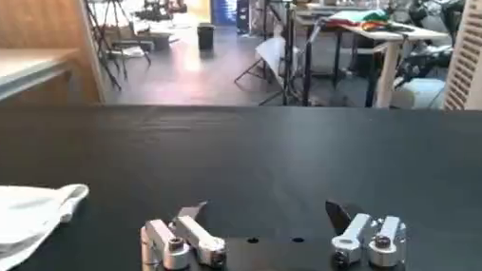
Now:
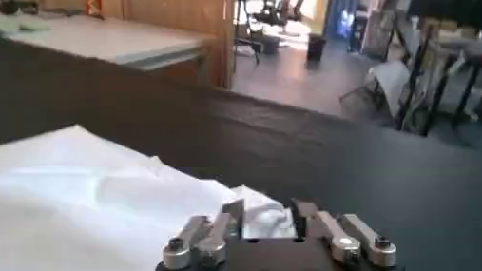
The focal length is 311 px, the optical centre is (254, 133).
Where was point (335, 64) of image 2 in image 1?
[227, 48]
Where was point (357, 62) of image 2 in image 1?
[248, 43]
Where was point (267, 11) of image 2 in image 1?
[150, 8]
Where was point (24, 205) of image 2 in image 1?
out of view
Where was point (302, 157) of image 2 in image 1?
[132, 144]
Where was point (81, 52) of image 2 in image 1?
out of view
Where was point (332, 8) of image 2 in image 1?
out of view
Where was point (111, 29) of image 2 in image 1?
out of view
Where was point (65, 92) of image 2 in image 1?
out of view
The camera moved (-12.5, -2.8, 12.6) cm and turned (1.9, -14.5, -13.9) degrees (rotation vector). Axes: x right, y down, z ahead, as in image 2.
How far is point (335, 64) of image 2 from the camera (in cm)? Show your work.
Same point in image 1: (227, 48)
Lens distortion: small
Corrected for the turn = (227, 48) rotated by (-1.9, 14.5, 13.9) degrees = (326, 63)
Parallax in x = 326 − 335 = -9 px, too small to triangulate
Depth by eye ≈ 499.6 cm
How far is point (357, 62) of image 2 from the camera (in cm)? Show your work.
Same point in image 1: (248, 43)
Lens distortion: small
Corrected for the turn = (248, 43) rotated by (-1.9, 14.5, 13.9) degrees = (349, 62)
Parallax in x = 349 − 357 = -8 px, too small to triangulate
Depth by eye ≈ 535.3 cm
